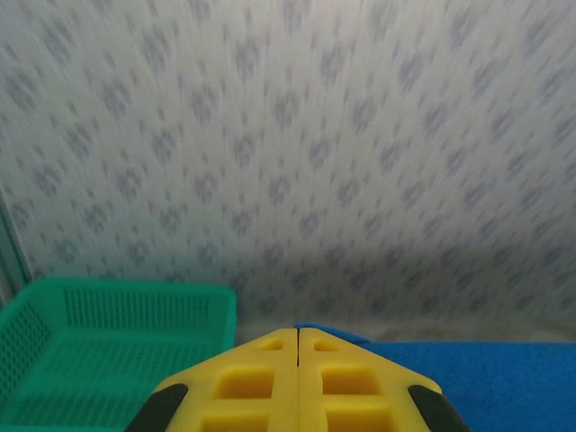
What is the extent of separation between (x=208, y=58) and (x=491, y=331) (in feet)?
2.497

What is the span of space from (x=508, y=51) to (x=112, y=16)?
1.760 feet

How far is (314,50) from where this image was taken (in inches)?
18.61

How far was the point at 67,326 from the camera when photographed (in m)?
0.628

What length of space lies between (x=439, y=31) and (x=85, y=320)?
2.424ft

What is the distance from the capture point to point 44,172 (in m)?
0.513

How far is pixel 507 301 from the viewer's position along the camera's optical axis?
2.559 ft

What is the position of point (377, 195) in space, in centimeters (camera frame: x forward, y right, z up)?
(60.0, 14.4, 3.5)

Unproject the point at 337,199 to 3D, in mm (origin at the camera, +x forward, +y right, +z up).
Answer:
(594, 76, 29)

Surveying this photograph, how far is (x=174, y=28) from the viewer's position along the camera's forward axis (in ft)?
1.442

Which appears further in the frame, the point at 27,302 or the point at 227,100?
the point at 27,302

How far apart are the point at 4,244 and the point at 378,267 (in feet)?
2.075

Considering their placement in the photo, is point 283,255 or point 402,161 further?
point 283,255

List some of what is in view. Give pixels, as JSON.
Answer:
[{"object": "mesh basket", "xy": [108, 351]}]

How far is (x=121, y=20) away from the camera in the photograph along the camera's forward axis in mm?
428

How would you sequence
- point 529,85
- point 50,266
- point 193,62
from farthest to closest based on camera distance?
point 50,266
point 529,85
point 193,62

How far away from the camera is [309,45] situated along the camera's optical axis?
46.8 cm

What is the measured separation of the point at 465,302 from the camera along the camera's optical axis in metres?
0.766
